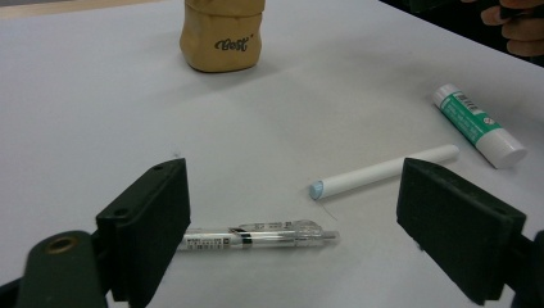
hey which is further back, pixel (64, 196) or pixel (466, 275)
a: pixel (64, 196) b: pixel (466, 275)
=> a
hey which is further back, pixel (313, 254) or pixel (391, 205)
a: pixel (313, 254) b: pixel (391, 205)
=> b
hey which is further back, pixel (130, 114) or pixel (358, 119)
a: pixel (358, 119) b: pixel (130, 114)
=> a
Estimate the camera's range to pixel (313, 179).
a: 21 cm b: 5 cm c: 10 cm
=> a
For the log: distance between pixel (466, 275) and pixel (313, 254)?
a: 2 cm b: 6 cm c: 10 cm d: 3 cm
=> c
